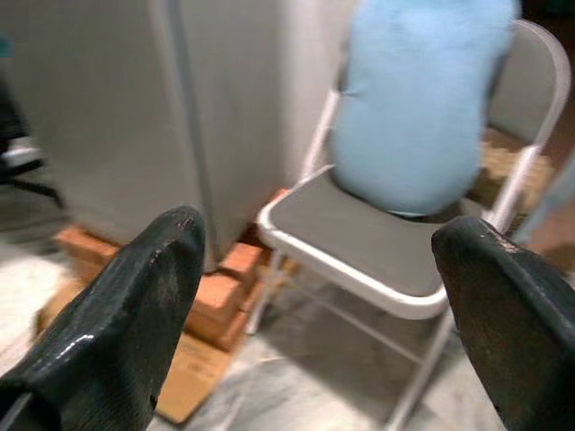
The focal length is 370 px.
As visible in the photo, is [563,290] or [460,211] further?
[460,211]

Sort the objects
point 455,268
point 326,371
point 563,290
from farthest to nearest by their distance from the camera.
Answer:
1. point 326,371
2. point 455,268
3. point 563,290

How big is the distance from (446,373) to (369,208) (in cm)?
47.6

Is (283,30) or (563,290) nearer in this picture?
(563,290)

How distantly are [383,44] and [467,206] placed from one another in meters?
0.36

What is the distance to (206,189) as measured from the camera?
767 millimetres

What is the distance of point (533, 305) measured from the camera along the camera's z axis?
2.50 inches

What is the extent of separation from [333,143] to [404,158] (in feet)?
0.53

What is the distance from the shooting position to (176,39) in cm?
57.1

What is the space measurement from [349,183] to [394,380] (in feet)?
1.61

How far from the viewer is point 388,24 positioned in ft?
2.18

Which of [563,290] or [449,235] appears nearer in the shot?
[563,290]

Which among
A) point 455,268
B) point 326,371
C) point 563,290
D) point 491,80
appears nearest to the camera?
point 563,290

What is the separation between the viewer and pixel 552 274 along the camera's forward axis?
6.8cm

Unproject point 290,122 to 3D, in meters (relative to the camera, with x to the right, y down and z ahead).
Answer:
(0.012, -0.257, 1.049)

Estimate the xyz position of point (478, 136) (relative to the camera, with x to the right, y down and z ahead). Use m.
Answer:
(0.331, -0.129, 0.624)

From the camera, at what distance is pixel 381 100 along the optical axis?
2.273ft

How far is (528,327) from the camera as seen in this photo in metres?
0.06

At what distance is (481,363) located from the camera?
0.267 feet

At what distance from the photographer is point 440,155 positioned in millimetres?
648

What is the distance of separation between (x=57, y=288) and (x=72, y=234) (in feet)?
0.76

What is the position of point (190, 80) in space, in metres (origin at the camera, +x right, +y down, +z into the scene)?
(-0.165, -0.227, 0.628)

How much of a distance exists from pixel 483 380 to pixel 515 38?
687 mm
